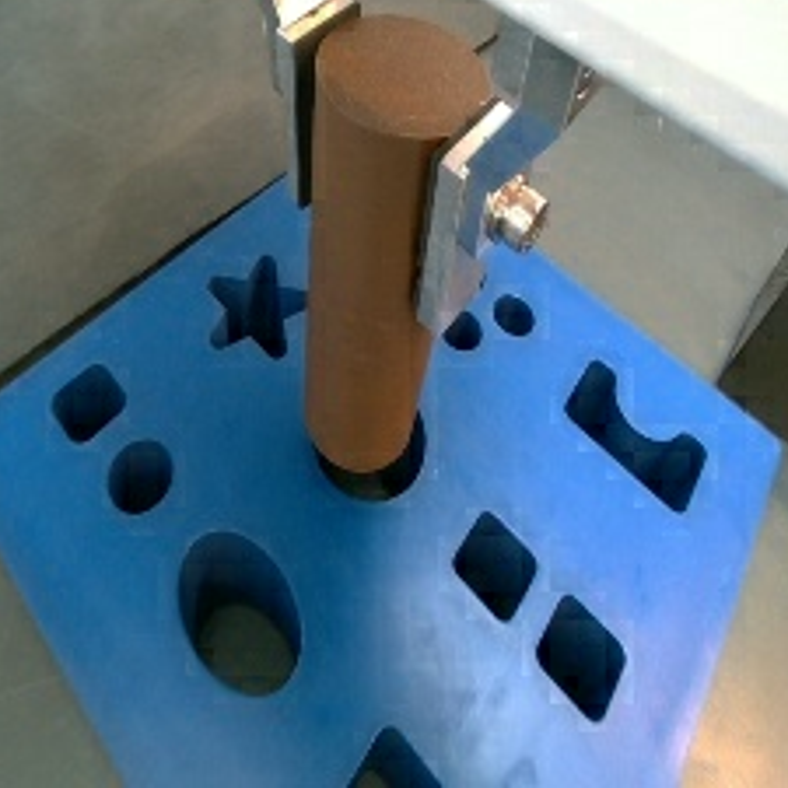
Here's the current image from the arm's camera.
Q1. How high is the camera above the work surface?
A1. 22.1 cm

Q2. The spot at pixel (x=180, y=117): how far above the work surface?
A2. 4.6 cm

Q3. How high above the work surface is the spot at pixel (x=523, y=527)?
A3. 5.0 cm

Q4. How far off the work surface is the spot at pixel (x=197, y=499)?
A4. 4.9 cm

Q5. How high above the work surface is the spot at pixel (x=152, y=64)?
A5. 6.4 cm

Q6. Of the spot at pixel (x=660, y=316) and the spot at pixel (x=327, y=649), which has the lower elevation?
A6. the spot at pixel (x=660, y=316)

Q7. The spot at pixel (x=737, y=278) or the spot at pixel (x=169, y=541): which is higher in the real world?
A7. the spot at pixel (x=169, y=541)

